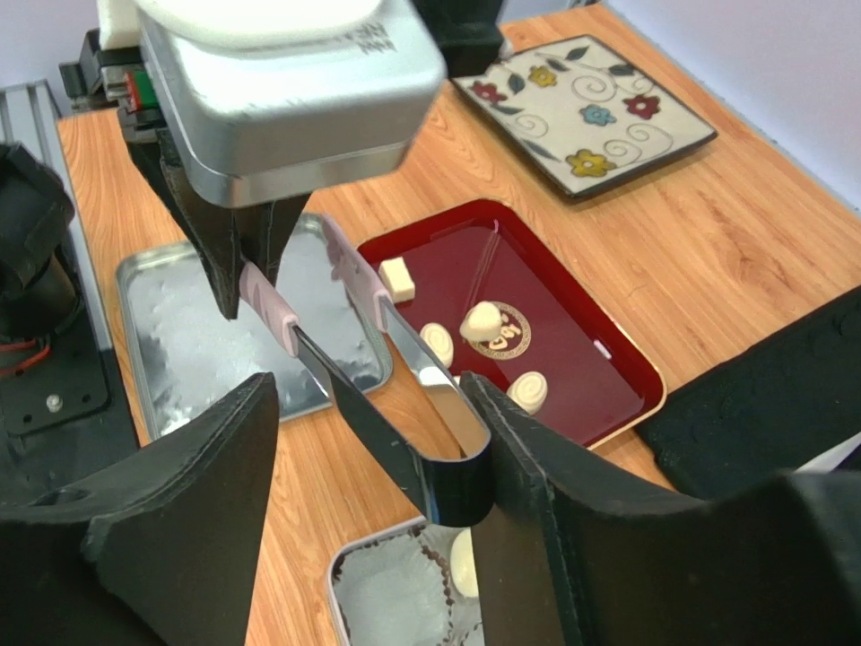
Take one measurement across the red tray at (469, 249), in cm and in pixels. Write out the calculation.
Physical span ≈ 23.9 cm
Opposite edges: (418, 221), (612, 434)
Apparent span = √((612 - 418)² + (434 - 221)²) = 288 px
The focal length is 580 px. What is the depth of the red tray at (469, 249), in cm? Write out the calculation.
Depth = focal length × physical span / apparent span = 580 × 23.9 / 288 = 48.1 cm
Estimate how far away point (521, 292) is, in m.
0.497
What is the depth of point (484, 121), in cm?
62.5
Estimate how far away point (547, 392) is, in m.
0.445
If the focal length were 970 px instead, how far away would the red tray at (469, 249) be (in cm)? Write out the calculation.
Depth = focal length × physical span / apparent span = 970 × 23.9 / 288 = 80.5 cm
